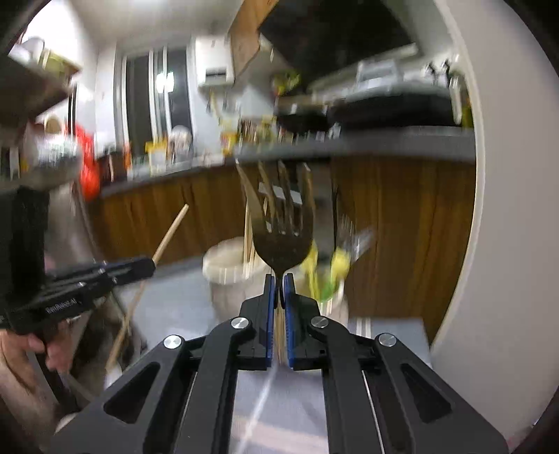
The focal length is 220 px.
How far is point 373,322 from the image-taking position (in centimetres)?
29.7

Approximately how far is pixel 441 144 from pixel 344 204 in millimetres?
339

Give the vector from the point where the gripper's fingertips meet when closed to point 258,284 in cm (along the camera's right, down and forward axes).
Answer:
(-2.1, 2.4, 10.1)

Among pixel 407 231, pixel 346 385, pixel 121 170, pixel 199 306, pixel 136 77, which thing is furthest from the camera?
pixel 136 77

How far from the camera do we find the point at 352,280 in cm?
60.9

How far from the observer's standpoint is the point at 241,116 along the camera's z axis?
6.020ft

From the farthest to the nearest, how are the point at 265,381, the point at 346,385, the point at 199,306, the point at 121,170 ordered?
the point at 121,170 → the point at 199,306 → the point at 265,381 → the point at 346,385

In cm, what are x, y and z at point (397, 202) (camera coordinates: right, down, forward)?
(25.1, -5.7, 39.5)

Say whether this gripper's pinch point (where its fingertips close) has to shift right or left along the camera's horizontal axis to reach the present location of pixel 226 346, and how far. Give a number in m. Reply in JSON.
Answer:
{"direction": "left", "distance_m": 0.019}

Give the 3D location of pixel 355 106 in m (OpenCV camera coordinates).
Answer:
(0.158, -0.248, 0.363)

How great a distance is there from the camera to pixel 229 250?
28.2 centimetres

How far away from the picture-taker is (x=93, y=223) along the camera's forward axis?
3.765ft

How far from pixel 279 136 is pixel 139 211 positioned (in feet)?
4.15

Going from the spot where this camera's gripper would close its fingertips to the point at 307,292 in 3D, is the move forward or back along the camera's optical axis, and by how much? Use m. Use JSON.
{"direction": "forward", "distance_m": 0.117}

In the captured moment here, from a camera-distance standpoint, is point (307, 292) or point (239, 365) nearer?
point (239, 365)

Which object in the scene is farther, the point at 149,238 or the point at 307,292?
the point at 149,238

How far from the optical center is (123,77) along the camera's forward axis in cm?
134.1

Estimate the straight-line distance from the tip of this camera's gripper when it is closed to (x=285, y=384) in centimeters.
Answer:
19.0

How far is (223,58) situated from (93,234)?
1.90m

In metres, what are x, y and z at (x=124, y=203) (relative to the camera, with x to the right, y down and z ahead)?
(-1.071, -0.180, 1.231)

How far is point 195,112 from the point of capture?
1.75 meters

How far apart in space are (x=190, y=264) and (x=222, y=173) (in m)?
0.74

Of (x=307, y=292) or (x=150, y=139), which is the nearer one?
(x=307, y=292)

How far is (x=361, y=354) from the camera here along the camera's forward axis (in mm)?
64

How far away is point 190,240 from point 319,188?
118.2cm

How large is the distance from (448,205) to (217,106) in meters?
2.06

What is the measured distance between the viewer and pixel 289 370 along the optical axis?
0.806ft
